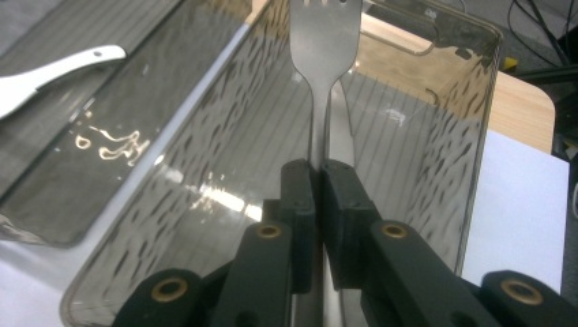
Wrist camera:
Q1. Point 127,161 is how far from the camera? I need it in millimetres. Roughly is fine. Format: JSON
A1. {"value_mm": 202}

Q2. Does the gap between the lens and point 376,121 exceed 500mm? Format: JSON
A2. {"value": false}

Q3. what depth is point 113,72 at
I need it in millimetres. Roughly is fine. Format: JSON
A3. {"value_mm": 160}

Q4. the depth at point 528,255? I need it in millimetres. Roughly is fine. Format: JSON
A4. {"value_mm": 228}

